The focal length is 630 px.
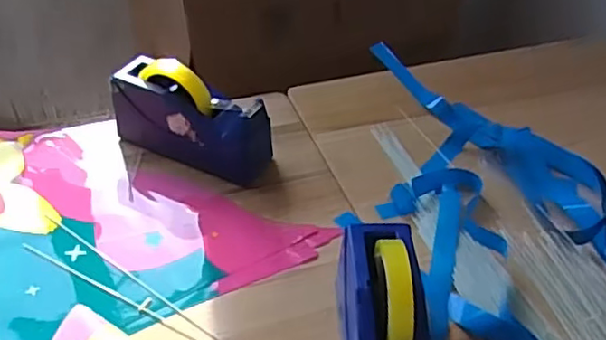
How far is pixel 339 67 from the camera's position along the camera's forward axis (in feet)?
4.012

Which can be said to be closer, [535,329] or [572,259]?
[535,329]

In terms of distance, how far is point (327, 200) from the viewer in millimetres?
768

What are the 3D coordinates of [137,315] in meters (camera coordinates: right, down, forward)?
(-0.165, 0.146, 0.630)

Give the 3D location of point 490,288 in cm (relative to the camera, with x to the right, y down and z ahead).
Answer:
(19.8, 12.5, 66.1)

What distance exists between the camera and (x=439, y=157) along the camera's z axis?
837mm

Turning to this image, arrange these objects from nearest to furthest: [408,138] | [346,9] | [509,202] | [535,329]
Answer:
[535,329]
[509,202]
[408,138]
[346,9]

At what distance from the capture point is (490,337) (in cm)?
61.5

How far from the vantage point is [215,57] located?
1103 mm

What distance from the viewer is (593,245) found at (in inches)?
28.30

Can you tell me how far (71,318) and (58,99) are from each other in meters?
1.182

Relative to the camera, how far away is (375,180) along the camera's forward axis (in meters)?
0.795

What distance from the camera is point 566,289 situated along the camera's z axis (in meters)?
0.666

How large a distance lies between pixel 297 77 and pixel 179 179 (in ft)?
1.511

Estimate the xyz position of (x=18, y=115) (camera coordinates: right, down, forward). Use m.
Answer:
(-0.749, -0.144, 1.653)

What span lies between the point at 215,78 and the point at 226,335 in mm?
599

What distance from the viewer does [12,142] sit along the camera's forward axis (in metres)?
0.821

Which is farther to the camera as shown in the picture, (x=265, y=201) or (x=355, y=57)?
(x=355, y=57)

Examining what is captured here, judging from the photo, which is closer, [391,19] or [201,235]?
[201,235]

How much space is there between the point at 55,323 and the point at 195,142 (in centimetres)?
26.7

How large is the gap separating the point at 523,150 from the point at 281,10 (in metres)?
0.509

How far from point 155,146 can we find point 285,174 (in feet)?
0.574

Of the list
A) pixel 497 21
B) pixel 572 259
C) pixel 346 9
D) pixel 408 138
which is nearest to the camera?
pixel 572 259
